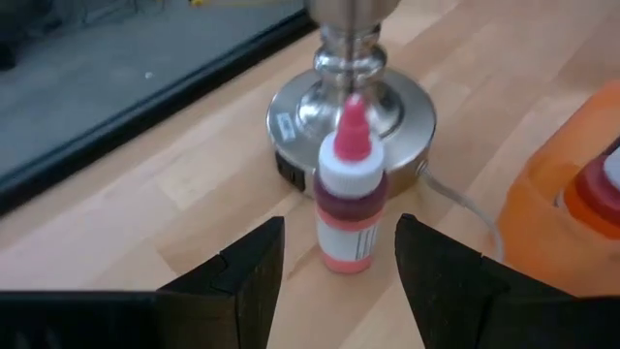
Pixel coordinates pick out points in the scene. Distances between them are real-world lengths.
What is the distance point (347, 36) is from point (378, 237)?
0.418 ft

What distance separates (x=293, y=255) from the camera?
0.203 metres

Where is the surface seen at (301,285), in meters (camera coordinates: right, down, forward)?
(-0.007, 0.065, 0.190)

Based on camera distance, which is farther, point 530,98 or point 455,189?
point 530,98

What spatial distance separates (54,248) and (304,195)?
173mm

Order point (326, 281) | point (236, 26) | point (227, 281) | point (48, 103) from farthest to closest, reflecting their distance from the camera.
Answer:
point (236, 26) > point (48, 103) > point (326, 281) > point (227, 281)

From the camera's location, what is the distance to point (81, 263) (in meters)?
0.203

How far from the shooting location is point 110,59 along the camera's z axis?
1979 millimetres

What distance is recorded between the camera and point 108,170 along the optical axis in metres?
0.251

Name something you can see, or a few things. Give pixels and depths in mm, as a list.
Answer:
- lone food coloring bottle (349, 199): 138 mm

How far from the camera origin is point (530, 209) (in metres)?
0.160

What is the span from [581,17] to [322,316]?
0.465 metres

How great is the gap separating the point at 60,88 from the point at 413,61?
2197mm

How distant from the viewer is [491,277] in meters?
0.064

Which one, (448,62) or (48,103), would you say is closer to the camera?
(448,62)

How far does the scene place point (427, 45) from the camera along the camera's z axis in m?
0.352

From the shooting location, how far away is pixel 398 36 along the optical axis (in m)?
0.365

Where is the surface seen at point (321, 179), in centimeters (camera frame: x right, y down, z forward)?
(0.4, 0.1, 14.3)
